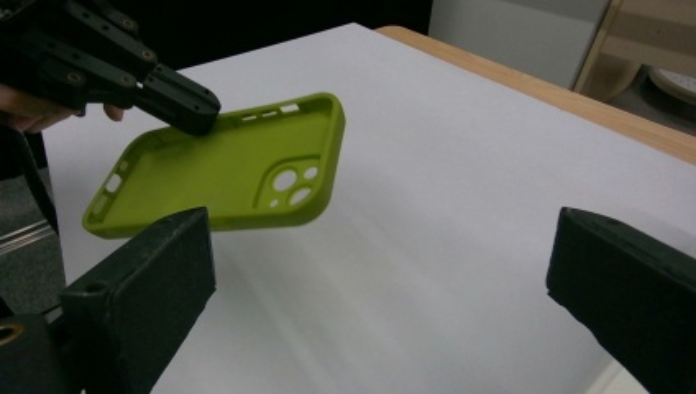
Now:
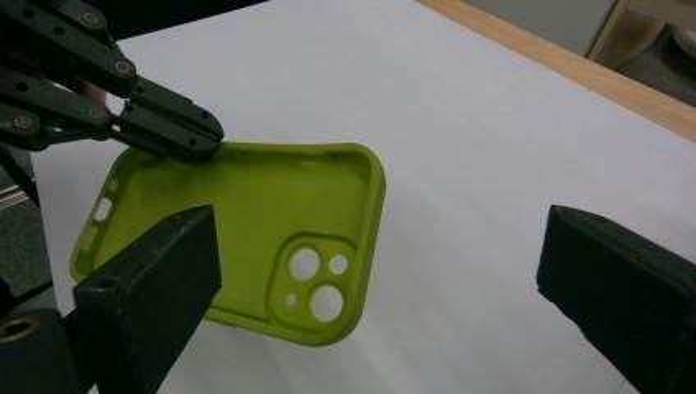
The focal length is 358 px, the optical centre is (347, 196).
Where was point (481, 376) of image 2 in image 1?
[470, 357]
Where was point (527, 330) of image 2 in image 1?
[512, 315]
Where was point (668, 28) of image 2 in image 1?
[644, 70]
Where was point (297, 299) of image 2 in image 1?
moved
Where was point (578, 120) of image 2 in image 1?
[553, 135]
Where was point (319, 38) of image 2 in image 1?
[315, 75]
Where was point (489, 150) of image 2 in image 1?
[472, 162]
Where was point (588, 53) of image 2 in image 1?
[571, 92]
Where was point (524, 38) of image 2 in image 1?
[502, 71]
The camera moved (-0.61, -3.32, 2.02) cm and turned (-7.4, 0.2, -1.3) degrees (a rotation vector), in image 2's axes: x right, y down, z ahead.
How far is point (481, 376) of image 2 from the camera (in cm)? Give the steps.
In image 1: (470, 357)
Lens distortion: small
Corrected for the turn = (470, 357) rotated by (7.4, -0.2, 1.3) degrees = (460, 307)
Shift in y = 307 - 376 = -69 px
Pixels from centre = 307 - 196 = 111 px
Depth = (focal length × move down - pixels from centre × move ahead) / shift = (358 × (-3.32) - 111 × 2.02) / (-69) = (-1188.56 - 224.22) / (-69) = -1412.78 / (-69) = 20.5 cm
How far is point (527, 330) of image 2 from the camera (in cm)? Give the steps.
In image 1: (512, 315)
Lens distortion: small
Corrected for the turn = (512, 315) rotated by (7.4, -0.2, 1.3) degrees = (503, 269)
Shift in y = 269 - 330 = -61 px
Pixels from centre = 269 - 196 = 73 px
Depth = (focal length × move down - pixels from centre × move ahead) / shift = (358 × (-3.32) - 73 × 2.02) / (-61) = (-1188.56 - 147.46) / (-61) = -1336.02 / (-61) = 21.9 cm
